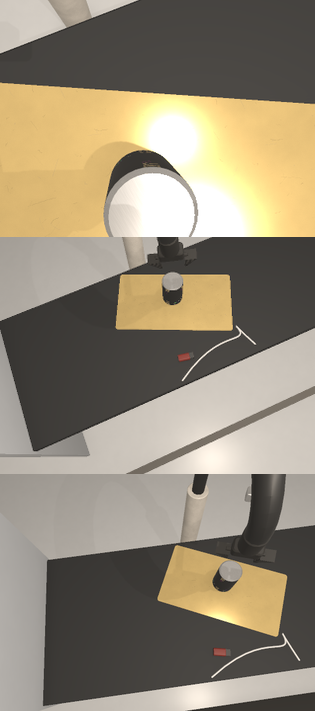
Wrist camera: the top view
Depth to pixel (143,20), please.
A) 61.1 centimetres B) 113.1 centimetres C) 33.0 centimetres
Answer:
C
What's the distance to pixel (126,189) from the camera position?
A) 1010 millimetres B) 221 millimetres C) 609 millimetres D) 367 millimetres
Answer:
B
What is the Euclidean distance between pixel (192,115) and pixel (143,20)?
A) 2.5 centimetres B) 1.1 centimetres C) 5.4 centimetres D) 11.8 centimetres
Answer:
D
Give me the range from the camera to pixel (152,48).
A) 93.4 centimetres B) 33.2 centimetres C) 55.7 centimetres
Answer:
B
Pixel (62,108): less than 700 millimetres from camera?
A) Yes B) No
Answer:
A
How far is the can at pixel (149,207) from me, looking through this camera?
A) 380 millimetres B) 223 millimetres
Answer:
B
